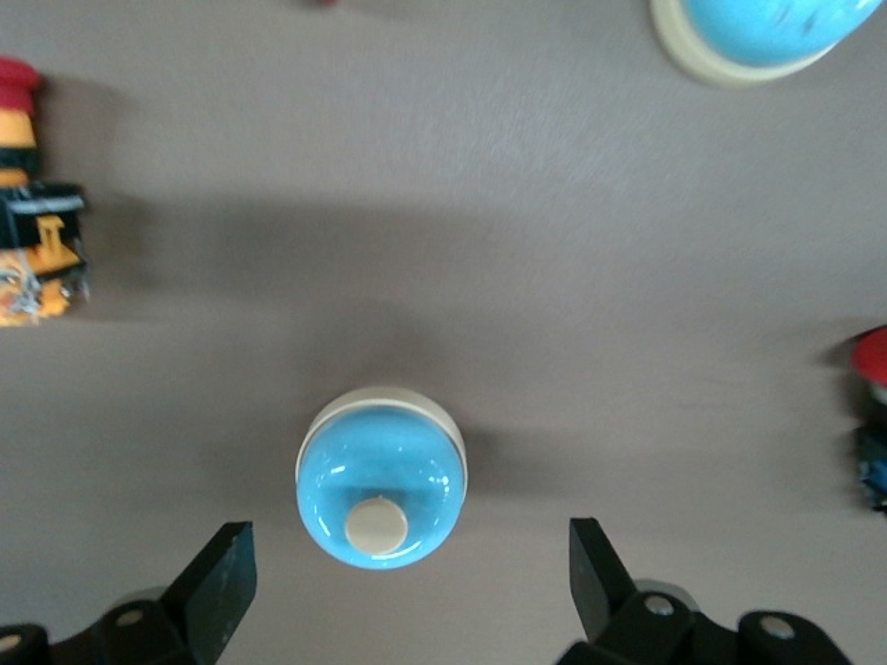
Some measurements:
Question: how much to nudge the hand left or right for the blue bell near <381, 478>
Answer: 1.0 cm left

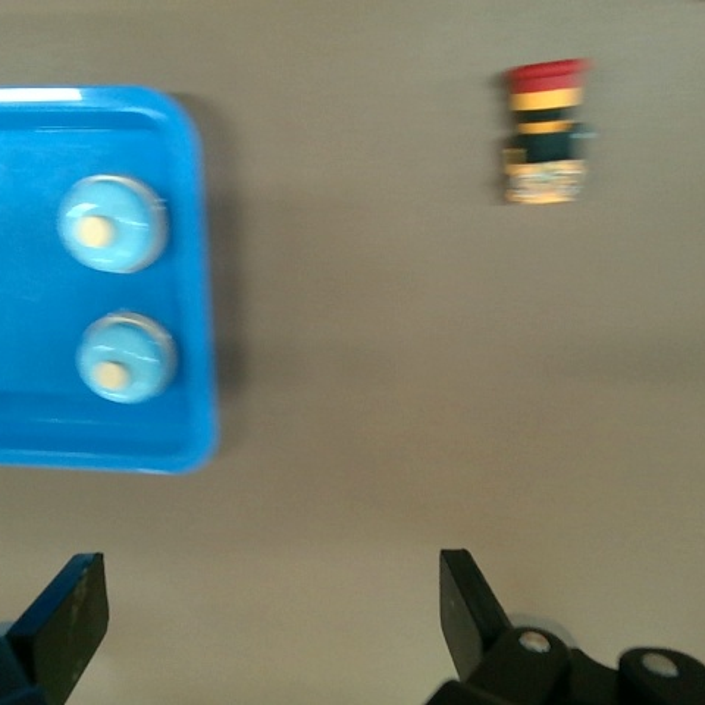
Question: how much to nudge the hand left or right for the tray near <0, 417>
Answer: 23.2 cm left

